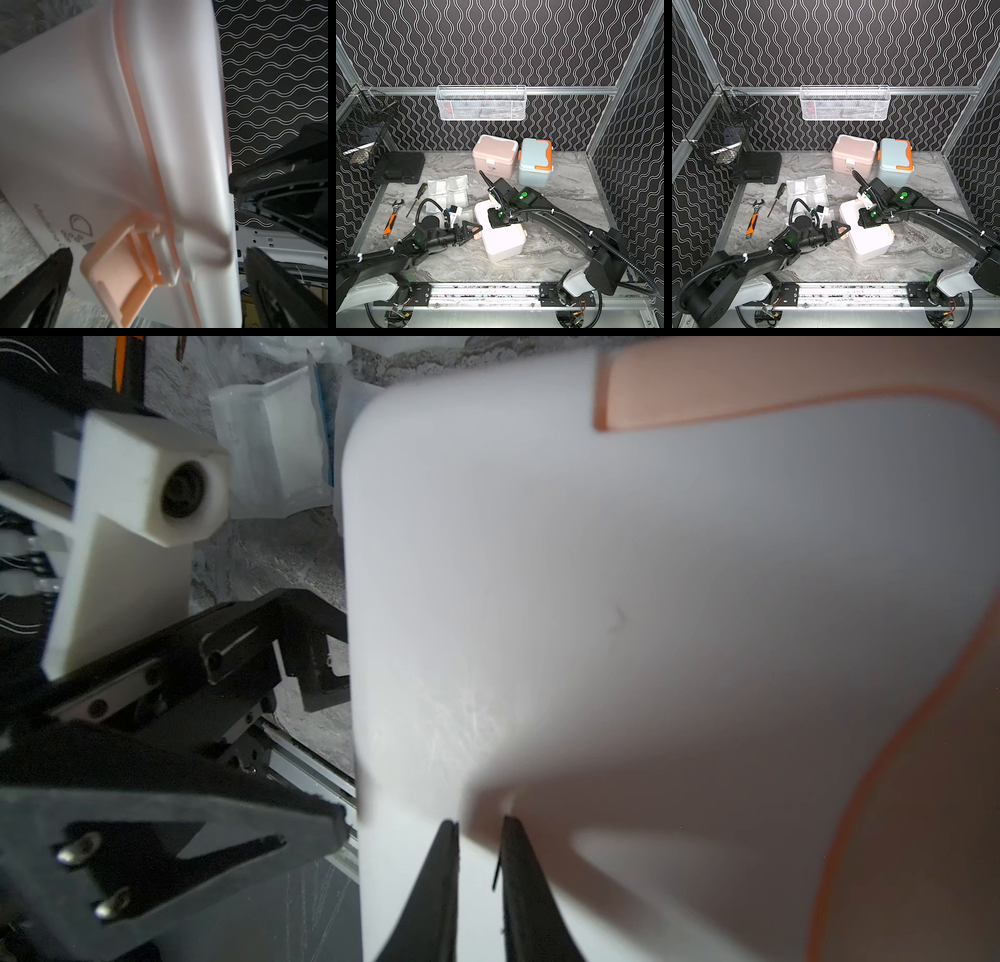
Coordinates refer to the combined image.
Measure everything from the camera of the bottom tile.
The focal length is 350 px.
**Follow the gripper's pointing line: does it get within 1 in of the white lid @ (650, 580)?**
No

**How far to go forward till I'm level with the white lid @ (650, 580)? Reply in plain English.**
Along the tool axis, the white lid @ (650, 580) sits beyond the tool tip by 5 mm.

